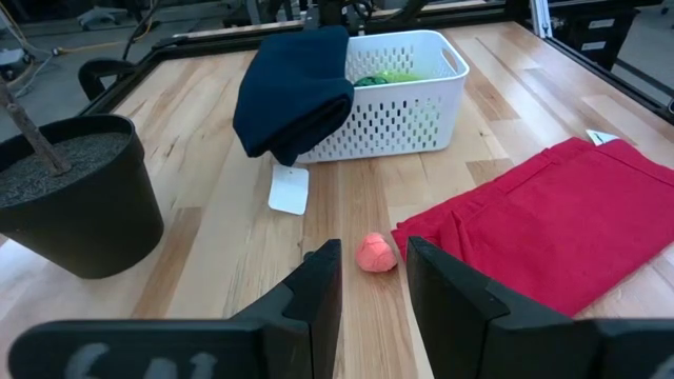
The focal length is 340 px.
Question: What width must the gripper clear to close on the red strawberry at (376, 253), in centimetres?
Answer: Maybe 2.8 centimetres.

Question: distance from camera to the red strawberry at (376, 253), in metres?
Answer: Roughly 0.256 metres.

